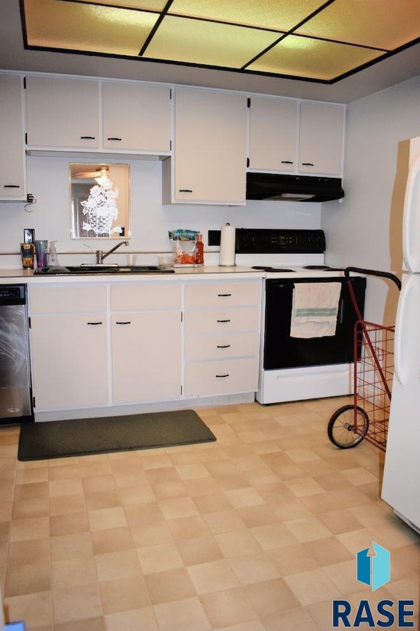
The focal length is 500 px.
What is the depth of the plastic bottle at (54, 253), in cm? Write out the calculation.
Opposite edges: (50, 241), (54, 266)
True span ~ 18.7 cm
Span in the image = sqrt((54 - 50)**2 + (266 - 241)**2) = 25 px
Depth = focal length * true span / span in the image = 500 * 18.7 / 25 = 374.0 cm
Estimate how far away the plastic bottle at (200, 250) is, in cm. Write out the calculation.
Opposite edges: (199, 232), (199, 265)
True span ~ 25.8 cm
Span in the image = 265 - 232 = 33 px
Depth = focal length * true span / span in the image = 500 * 25.8 / 33 = 390.9 cm
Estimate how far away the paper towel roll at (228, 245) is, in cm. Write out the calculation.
Opposite edges: (229, 223), (226, 267)
True span ~ 35.4 cm
Span in the image = sqrt((229 - 226)**2 + (267 - 223)**2) = 44 px
Depth = focal length * true span / span in the image = 500 * 35.4 / 44 = 402.3 cm
